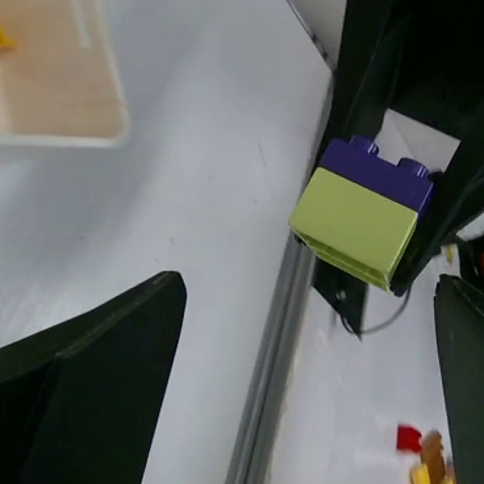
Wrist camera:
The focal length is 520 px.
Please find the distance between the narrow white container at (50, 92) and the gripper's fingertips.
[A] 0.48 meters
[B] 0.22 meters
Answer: B
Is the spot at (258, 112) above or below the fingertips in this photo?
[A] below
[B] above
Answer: B
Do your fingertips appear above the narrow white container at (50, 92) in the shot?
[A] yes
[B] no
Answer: B
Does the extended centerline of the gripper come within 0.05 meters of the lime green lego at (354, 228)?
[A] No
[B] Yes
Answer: B
